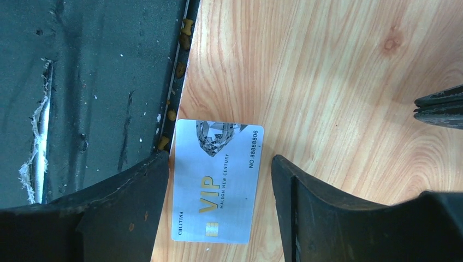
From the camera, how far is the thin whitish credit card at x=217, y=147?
15 cm
